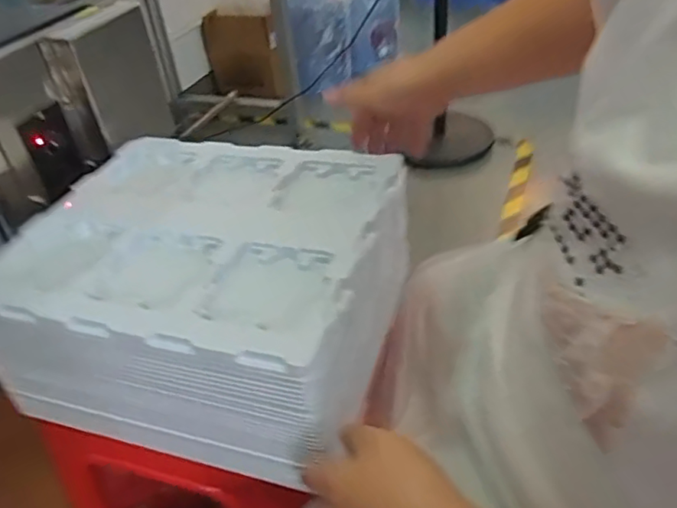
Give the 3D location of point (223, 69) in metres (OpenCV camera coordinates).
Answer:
(-0.460, -0.740, 2.231)

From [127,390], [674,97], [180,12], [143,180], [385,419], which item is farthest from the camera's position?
[180,12]

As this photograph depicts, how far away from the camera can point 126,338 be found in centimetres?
40.7

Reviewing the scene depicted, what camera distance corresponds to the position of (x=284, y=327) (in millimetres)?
402

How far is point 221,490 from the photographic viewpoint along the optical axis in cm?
56.1

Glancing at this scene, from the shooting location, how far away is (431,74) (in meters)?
0.492

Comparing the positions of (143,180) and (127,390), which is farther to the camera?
(143,180)

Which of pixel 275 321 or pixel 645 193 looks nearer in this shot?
pixel 645 193

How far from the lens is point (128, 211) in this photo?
542 millimetres

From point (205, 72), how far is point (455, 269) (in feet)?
6.019

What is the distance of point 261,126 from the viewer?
1984mm

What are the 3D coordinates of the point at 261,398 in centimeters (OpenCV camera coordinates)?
(-5.4, 10.0, 40.1)

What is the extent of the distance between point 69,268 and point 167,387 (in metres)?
0.139

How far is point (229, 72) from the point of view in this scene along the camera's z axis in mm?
2245

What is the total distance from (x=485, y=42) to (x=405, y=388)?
0.367 meters

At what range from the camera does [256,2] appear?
7.254 ft

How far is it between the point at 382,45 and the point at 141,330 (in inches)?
83.56

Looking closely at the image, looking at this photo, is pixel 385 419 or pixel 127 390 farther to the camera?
pixel 385 419

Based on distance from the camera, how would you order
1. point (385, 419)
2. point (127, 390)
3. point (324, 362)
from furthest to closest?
point (385, 419), point (127, 390), point (324, 362)

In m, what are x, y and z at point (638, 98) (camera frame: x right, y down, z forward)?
(0.101, -0.053, 0.192)

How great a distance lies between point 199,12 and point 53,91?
1.666m

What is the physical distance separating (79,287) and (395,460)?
0.282 m

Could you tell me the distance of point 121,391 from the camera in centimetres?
45.5
